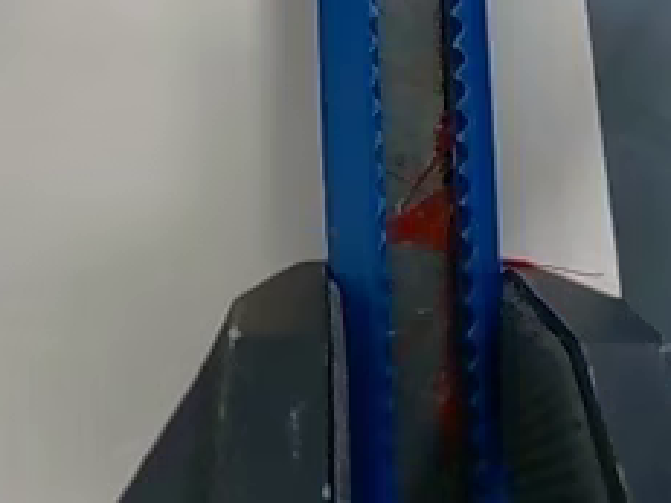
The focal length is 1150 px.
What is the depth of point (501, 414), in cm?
9.0
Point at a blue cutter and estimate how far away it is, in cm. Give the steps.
Location: (405, 111)
Edge pixels: (324, 141), (493, 135)
Apparent size = √((493 - 324)² + (141 - 135)²) = 169 px
Actual size ≈ 1.4 cm
Depth = focal length · actual size / apparent size = 1150 · 1.4 / 169 = 9.5 cm
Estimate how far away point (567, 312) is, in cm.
8.5
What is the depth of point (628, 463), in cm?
6.9
